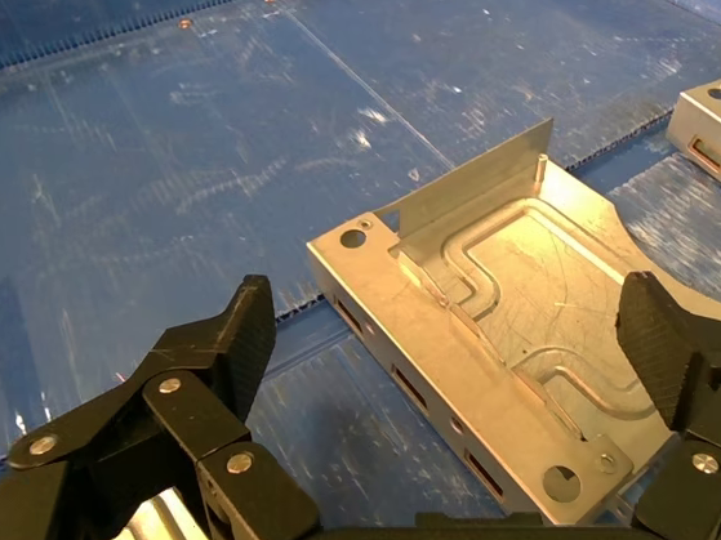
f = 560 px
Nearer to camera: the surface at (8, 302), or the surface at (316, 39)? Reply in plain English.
That would be the surface at (8, 302).
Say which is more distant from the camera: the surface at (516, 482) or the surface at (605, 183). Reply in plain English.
The more distant is the surface at (605, 183).
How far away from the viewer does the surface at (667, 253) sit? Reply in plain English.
I'd say 19.6 cm.
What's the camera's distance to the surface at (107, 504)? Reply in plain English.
Looks like 10.4 cm.
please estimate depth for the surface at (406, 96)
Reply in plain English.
About 27.0 cm.
